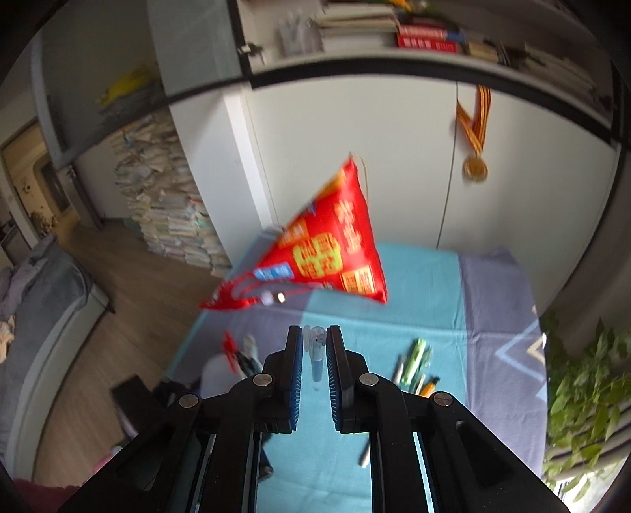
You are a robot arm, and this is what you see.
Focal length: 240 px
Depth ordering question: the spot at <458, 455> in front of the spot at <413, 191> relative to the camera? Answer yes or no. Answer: yes
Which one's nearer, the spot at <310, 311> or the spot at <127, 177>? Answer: The spot at <310, 311> is the nearer one.
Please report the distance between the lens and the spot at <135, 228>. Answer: I'd estimate 1461mm.
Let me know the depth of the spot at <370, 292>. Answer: That's 348mm.
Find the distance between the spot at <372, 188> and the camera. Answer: That's 593mm.
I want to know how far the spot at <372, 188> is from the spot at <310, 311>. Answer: Best guess: 388mm.
